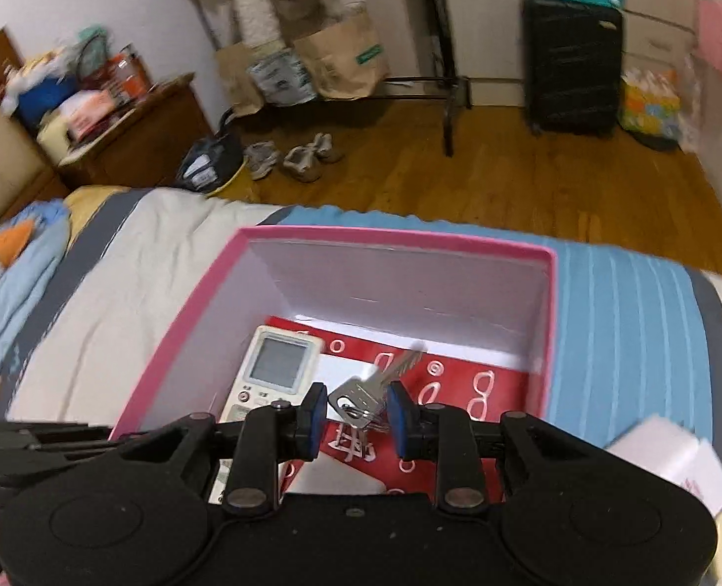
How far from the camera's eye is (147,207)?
0.56 metres

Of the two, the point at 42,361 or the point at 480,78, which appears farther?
the point at 480,78

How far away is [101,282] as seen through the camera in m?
0.47

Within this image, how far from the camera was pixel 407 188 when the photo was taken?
113.2 cm

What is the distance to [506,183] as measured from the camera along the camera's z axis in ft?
3.48

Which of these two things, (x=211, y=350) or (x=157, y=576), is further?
(x=211, y=350)

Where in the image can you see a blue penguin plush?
(9,273)

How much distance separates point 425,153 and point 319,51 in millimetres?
545

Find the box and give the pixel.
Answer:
(399, 236)

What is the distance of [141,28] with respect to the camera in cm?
97.8

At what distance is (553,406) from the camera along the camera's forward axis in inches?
8.65

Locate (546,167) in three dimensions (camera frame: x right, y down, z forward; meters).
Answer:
(0.622, -0.429, 1.081)

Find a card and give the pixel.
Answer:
(666, 461)

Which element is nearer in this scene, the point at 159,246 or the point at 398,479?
the point at 398,479

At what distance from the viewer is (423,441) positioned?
0.299 feet

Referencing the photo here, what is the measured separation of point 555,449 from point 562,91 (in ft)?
4.66

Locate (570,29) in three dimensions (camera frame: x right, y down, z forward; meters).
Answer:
(0.703, -0.893, 0.851)

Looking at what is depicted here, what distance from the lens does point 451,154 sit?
120.7 centimetres

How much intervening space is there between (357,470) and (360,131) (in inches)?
57.56

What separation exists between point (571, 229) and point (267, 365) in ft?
3.10
